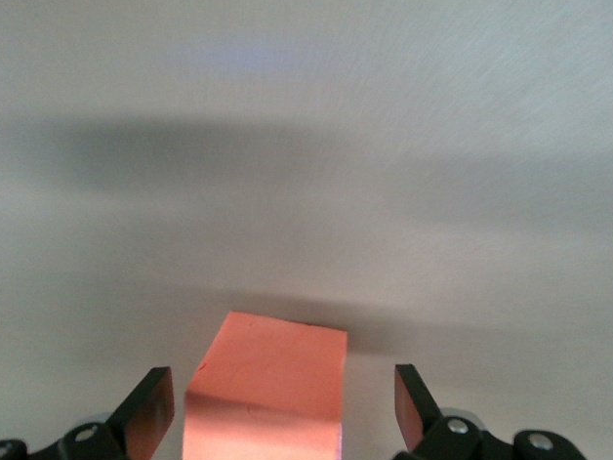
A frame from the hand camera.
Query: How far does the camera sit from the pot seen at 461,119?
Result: I can't find the pot in this picture.
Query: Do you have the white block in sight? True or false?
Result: False
Query: Report the depth value at the orange block seen at 269,389.
Result: The orange block seen at 269,389 sits about 143 millimeters away.
